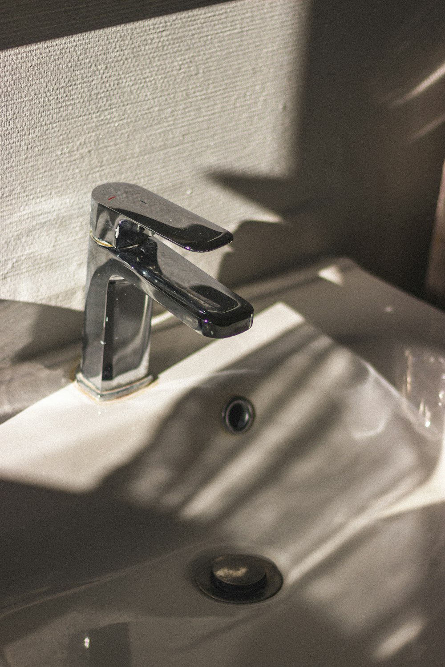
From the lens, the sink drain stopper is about seven hundred forty-four millimetres away.
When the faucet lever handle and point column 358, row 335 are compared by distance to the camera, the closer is the faucet lever handle.
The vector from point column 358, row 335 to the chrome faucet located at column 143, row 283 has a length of two hundred forty-eight millimetres.
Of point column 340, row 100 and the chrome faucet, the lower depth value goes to the chrome faucet.
